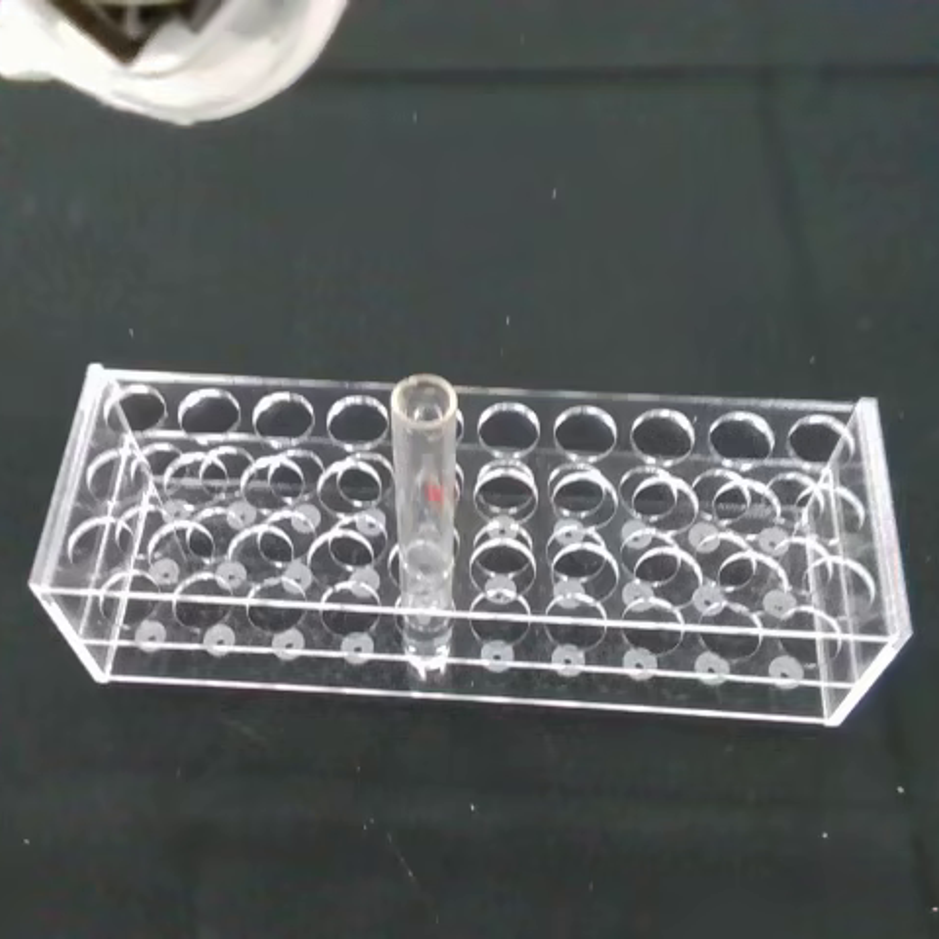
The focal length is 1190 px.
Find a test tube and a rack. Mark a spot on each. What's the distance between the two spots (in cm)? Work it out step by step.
Test tube: at (427, 509), depth ≈ 31.9 cm
Rack: at (468, 538), depth ≈ 40.6 cm
Difference in the image plane ≈ 2.0 cm
Depth difference = 40.6 − 31.9 = 8.7 cm
Distance = √(difference in the image plane² + depth difference²) = √(2.0² + 8.7²) = 8.9 cm
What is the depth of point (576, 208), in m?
0.52
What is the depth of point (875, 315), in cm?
48.5
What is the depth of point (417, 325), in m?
0.49
